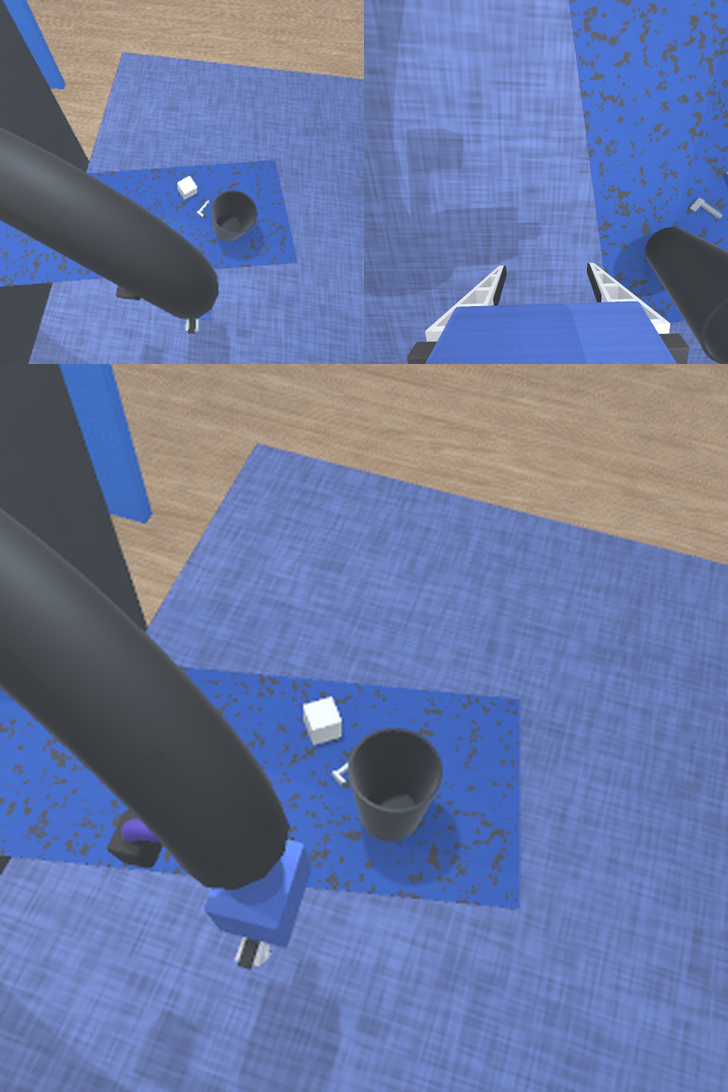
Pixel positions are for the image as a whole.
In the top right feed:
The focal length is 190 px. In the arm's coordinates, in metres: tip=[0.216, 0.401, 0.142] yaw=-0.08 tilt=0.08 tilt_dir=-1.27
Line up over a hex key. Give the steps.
Hex key: pixel (706, 206)
Going straight down, the gripper lands at: (542, 209)
Gap right in the picture ≈ 0.186 m
Gap up in the picture ≈ -0.001 m
Picture right, in the arm's axes = (cos(yaw), sin(yaw)) = (cos(-0.08), sin(-0.08)) = (0.997, -0.080)
Picture up, in the arm's axes = (-sin(yaw), cos(yaw)) = (0.080, 0.997)
Move = gap right × picture right + gap up × picture up = 0.186 × (0.997, -0.080) + (-0.001) × (0.080, 0.997) = (0.185, -0.016) m
Goal = tip + move = (0.216, 0.401) + (0.185, -0.016) = (0.401, 0.385) m
Length of the move = √(0.185² + (-0.016)²) = 0.186 m
Lined up already (within 0.02 m)? 0.186 ≥ 0.02, so no
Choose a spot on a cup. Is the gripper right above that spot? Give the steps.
Cup: pixel (695, 284)
Going straight down, the gripper lands at: (542, 209)
Gap right in the picture ≈ 0.120 m
Gap up in the picture ≈ -0.037 m
Picture right, in the arm's axes = (cos(yaw), sin(yaw)) = (cos(-0.08), sin(-0.08)) = (0.997, -0.080)
Picture up, in the arm's axes = (-sin(yaw), cos(yaw)) = (0.080, 0.997)
Move = gap right × picture right + gap up × picture up = 0.120 × (0.997, -0.080) + (-0.037) × (0.080, 0.997) = (0.117, -0.046) m
Goal = tip + move = (0.216, 0.401) + (0.117, -0.046) = (0.333, 0.355) m
Length of the move = √(0.117² + (-0.046)²) = 0.126 m
Lined up (within 0.02 m)? 0.126 ≥ 0.02, so no
